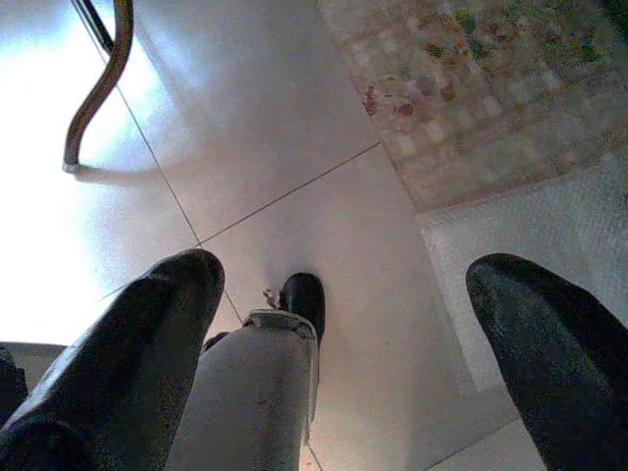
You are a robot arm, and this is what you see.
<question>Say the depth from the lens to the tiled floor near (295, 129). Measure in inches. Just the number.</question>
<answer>25.4</answer>
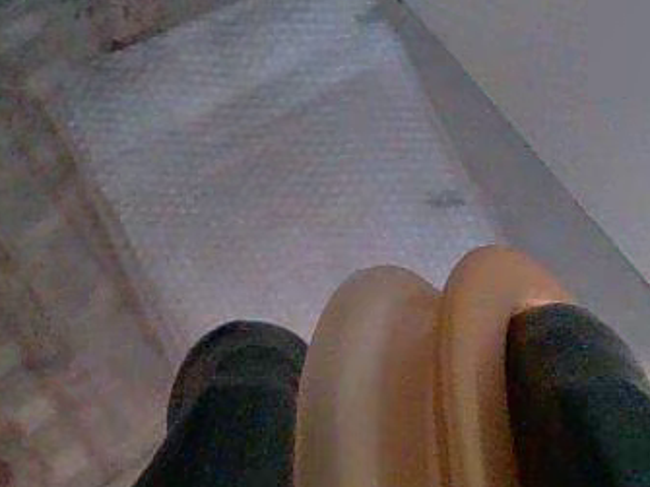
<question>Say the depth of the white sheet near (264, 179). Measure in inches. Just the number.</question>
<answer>26.1</answer>
